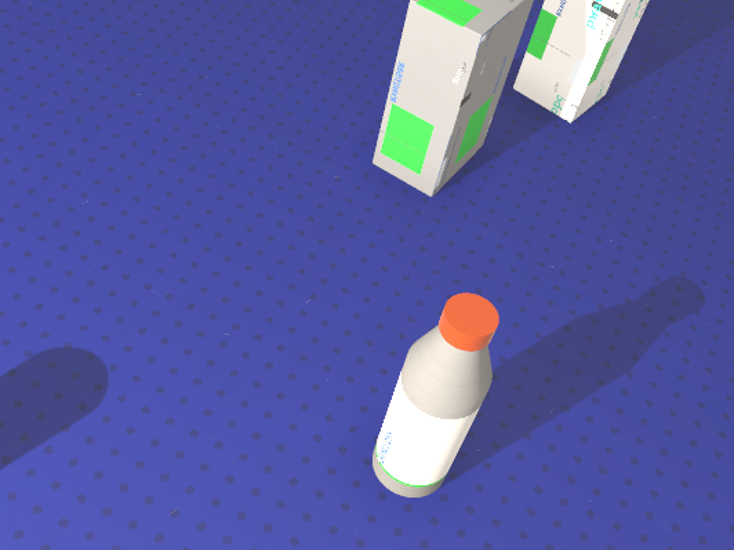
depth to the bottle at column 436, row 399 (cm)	50.1
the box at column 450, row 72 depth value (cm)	69.3
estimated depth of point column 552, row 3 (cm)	82.8
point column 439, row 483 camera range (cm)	58.4
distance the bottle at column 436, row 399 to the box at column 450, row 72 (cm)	29.7
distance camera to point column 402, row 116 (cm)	74.5
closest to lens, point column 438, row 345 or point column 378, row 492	point column 438, row 345
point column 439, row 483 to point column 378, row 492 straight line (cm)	4.0
